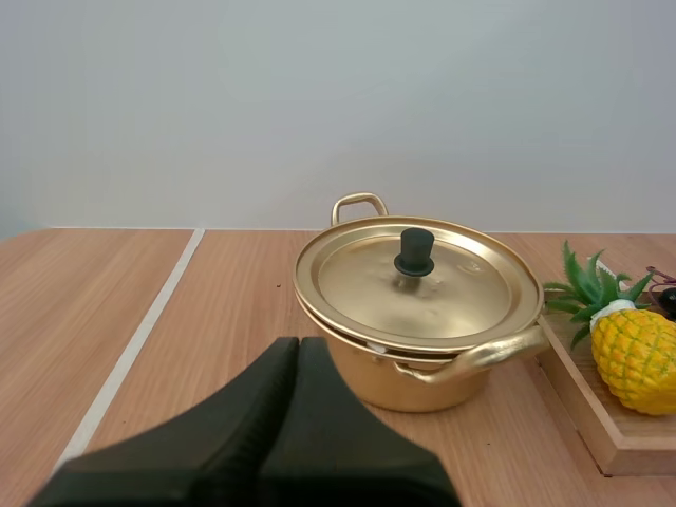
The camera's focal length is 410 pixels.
1. Let me check the distance from the spot at pixel [26, 289] to the spot at pixel [192, 160]. Measure in m. Number only.
0.202
2. Going by depth from the camera, is the spot at pixel [192, 160] the nearer one relative to the spot at pixel [26, 289]?
nope
3. How far does the spot at pixel [124, 71] lie from the point of view of this shot (m)? Number only.
0.401
